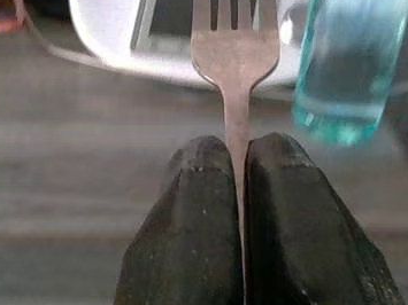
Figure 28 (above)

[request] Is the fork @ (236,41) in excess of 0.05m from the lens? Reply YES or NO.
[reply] YES.
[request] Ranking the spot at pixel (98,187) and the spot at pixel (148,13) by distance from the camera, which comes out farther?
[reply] The spot at pixel (148,13).
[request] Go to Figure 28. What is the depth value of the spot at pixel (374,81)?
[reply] 0.318m.
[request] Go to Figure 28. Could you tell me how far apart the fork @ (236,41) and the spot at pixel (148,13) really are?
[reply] 0.303m.
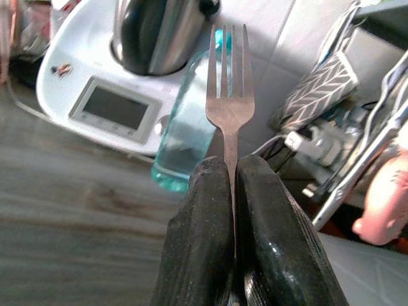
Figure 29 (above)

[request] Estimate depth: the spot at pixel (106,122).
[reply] 0.399m.
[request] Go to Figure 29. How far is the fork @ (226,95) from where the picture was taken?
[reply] 0.123m.
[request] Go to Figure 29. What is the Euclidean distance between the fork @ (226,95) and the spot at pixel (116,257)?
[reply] 0.186m.
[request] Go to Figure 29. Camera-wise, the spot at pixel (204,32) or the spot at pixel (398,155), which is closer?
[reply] The spot at pixel (398,155).
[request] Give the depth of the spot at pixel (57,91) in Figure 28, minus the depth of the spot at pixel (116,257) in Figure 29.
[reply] 0.177m.
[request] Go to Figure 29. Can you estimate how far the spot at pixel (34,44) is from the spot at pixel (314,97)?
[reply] 0.600m.
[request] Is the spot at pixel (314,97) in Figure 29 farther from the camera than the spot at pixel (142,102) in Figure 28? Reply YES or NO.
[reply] YES.
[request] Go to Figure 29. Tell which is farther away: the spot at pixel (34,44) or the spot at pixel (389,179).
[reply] The spot at pixel (34,44).
